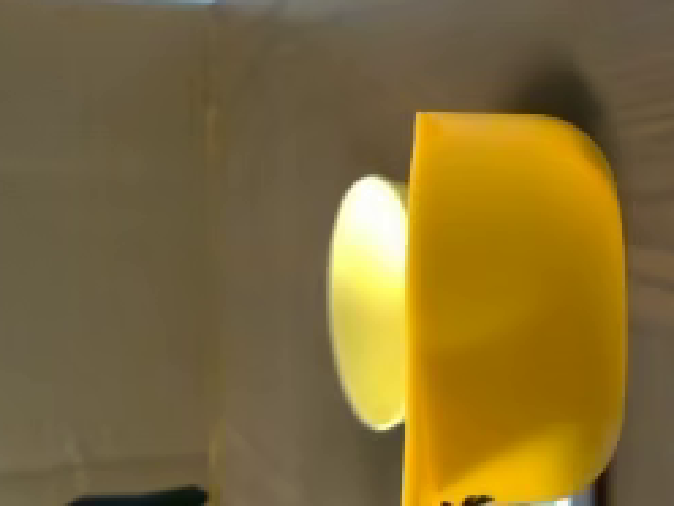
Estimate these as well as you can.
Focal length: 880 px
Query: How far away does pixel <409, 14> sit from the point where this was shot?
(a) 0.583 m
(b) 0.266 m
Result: a
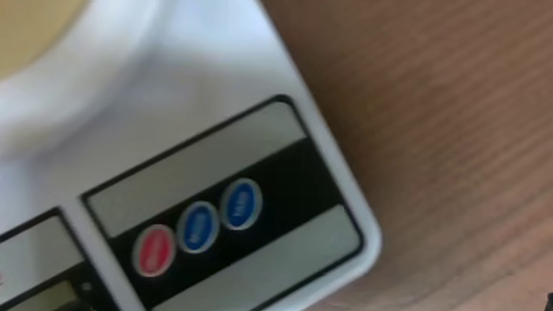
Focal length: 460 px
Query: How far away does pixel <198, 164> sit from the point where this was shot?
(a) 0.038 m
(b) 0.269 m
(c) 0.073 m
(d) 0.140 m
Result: d
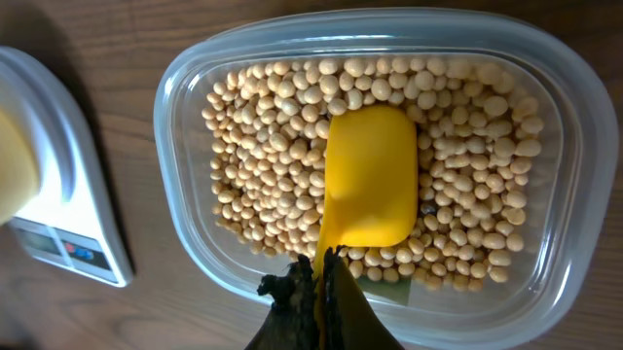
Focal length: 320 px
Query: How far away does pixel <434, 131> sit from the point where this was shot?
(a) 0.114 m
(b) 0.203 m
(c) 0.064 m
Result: a
